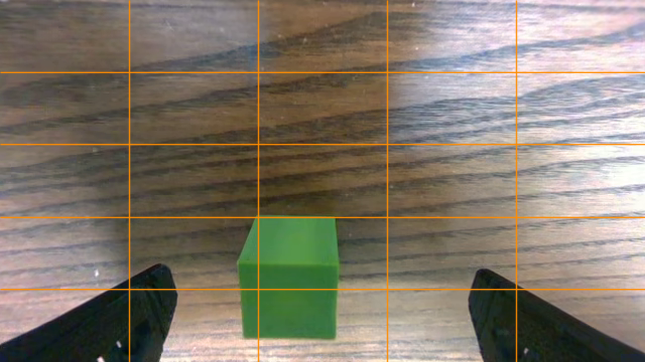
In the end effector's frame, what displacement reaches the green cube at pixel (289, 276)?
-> Left: 8 millimeters, up: 13 millimeters, back: 11 millimeters
